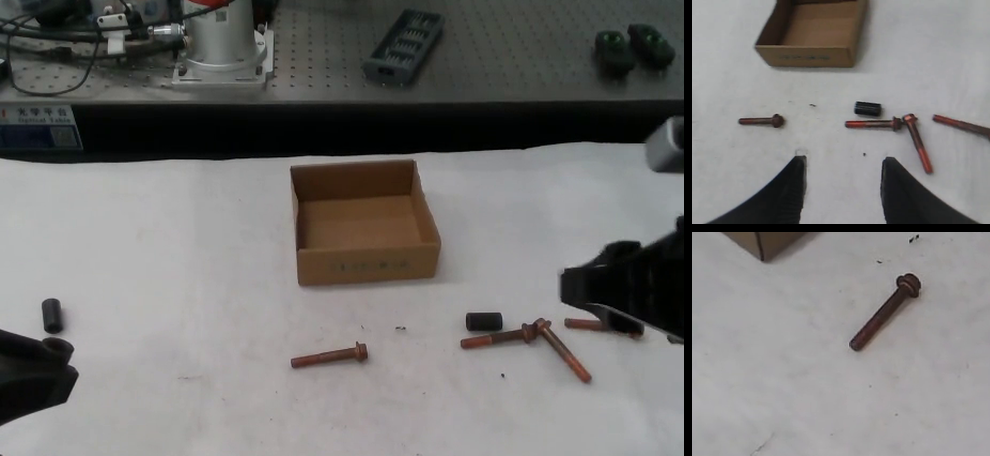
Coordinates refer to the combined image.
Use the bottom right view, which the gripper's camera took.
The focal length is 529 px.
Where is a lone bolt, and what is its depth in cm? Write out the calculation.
Position in the image: (886, 312)
Edge pixels: (850, 341), (916, 278)
Size in the image = √((916 − 850)² + (341 − 278)²) = 91 px
Actual size ≈ 7.2 cm
Distance from the camera = focal length × actual size ÷ size in the image = 529 × 7.2 ÷ 91 = 41.9 cm
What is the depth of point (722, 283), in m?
0.405
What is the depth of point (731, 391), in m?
0.364
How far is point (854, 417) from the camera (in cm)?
36.2
